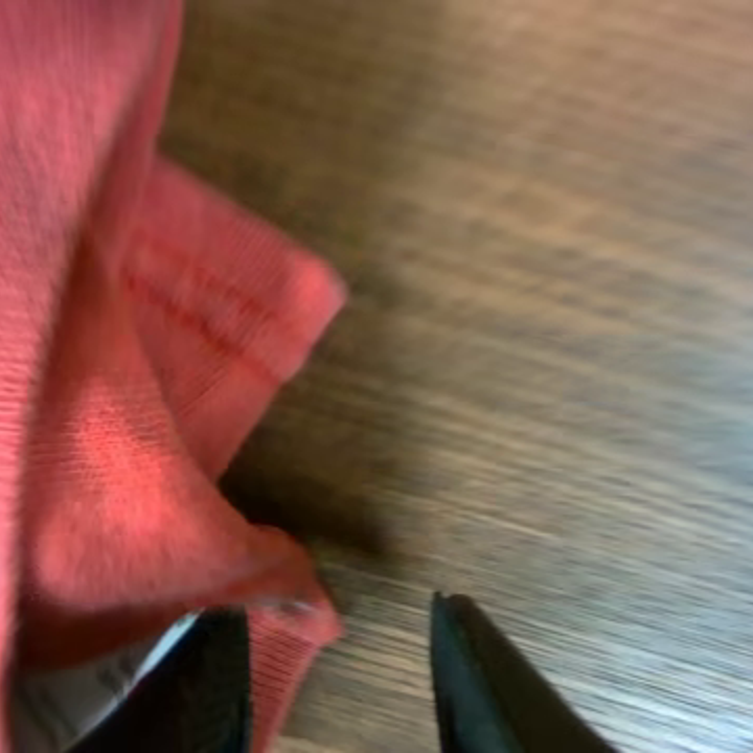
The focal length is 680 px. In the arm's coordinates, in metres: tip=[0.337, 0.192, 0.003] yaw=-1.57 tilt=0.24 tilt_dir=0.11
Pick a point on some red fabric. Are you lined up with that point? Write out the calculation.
Red fabric: pixel (7, 325)
Where the gripper would land: (357, 577)
Offset right in the picture ≈ -0.050 m
Offset up in the picture ≈ 0.040 m
Picture right, in the arm's axes = (cos(yaw), sin(yaw)) = (cos(-1.57), sin(-1.57)) = (0.001, -1.000)
Picture up, in the arm's axes = (-sin(yaw), cos(yaw)) = (1.000, 0.001)
Move = offset right · picture right + offset up · picture up = -0.050 · (0.001, -1.000) + 0.040 · (1.000, 0.001) = (0.040, 0.050) m
Target = tip + move = (0.337, 0.192) + (0.040, 0.050) = (0.377, 0.242) m
Distance to move = √(0.040² + 0.050²) = 0.064 m
Lined up (within 0.02 m)? 0.064 ≥ 0.02, so no
